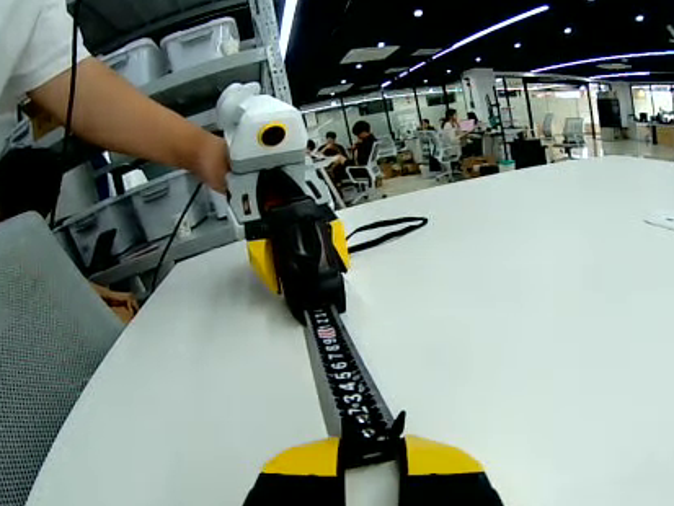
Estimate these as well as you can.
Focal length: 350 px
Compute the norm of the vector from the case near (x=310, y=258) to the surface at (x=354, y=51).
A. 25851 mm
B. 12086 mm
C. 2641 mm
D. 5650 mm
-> D
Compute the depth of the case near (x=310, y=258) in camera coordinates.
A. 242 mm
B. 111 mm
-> A
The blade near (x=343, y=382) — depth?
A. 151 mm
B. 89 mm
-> A
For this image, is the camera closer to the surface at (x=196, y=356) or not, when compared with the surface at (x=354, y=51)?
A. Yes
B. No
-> A
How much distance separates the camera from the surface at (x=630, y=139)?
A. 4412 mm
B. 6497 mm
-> A
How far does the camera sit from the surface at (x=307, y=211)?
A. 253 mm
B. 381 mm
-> A
